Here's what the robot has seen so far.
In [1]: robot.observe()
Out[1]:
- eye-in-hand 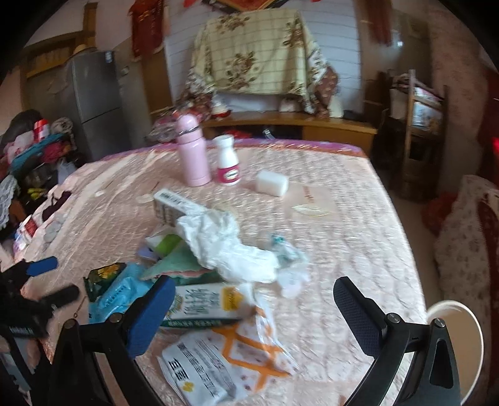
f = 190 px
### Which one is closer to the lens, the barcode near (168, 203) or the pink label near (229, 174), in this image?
Between the pink label near (229, 174) and the barcode near (168, 203), the nearer to the camera turns out to be the barcode.

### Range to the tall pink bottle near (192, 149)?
The depth of the tall pink bottle near (192, 149) is 14.8 in.

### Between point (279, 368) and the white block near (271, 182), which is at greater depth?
Comparing how far point (279, 368) and the white block near (271, 182) are from the camera, the farther is the white block near (271, 182).

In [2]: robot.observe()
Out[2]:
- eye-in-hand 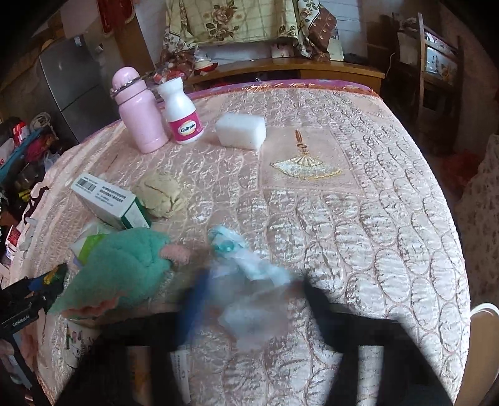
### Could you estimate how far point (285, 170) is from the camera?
From the lens, point (285, 170) is about 7.8 in away.

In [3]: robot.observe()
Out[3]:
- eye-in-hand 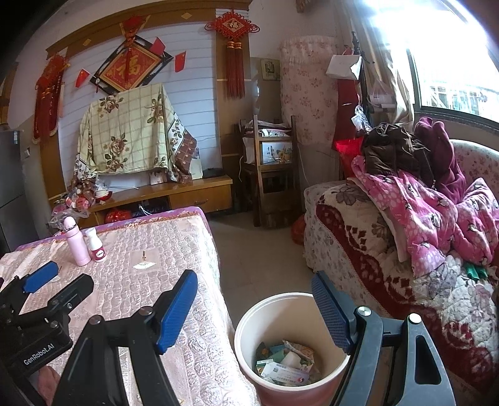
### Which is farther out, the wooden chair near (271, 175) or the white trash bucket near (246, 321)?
Seen from the camera, of the wooden chair near (271, 175) and the white trash bucket near (246, 321) the further one is the wooden chair.

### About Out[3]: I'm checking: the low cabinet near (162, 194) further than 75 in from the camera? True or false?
false

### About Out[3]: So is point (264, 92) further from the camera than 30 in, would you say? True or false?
true

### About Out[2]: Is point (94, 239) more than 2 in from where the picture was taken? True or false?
true

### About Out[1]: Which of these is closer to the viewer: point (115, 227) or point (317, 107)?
Between point (115, 227) and point (317, 107), the one more in the foreground is point (115, 227).

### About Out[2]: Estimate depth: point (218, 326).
The scene depth at point (218, 326) is 4.6 in.

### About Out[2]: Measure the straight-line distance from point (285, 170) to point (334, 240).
From point (285, 170) to point (334, 240) it is 3.7 in.

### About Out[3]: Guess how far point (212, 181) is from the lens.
As far as I can tell, point (212, 181) is 62.0 in from the camera.

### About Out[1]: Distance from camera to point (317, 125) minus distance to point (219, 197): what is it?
Behind point (219, 197), at a greater camera distance, sits point (317, 125), by 30.5 in.

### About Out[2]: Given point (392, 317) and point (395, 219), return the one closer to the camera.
Between point (392, 317) and point (395, 219), the one more in the foreground is point (392, 317).

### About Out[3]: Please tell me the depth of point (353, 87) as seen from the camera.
From the lens, point (353, 87) is about 38.5 in away.

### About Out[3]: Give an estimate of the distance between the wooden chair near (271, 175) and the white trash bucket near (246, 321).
As the crow flies, the wooden chair near (271, 175) to the white trash bucket near (246, 321) is 50.1 in.

